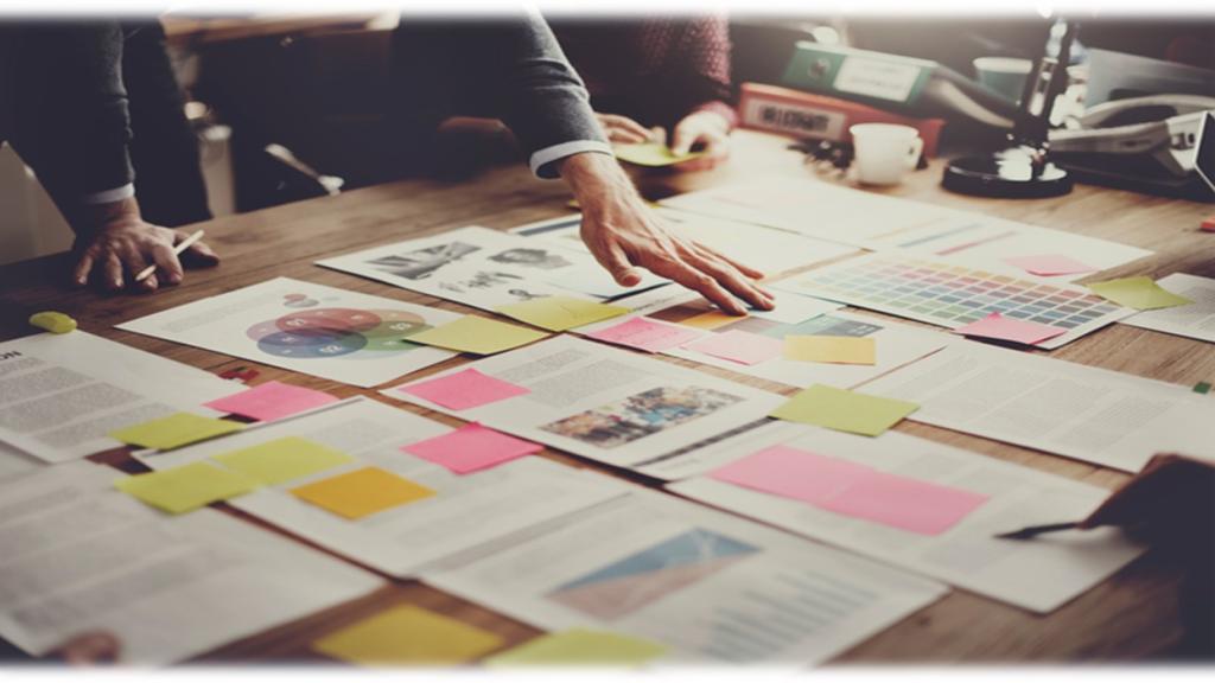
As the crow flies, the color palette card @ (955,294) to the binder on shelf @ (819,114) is 0.60 m.
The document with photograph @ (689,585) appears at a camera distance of 1.20 m.
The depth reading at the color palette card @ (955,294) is 1.65 m.
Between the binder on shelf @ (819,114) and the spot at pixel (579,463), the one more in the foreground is the spot at pixel (579,463).
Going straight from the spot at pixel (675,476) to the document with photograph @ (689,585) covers 0.13 m.
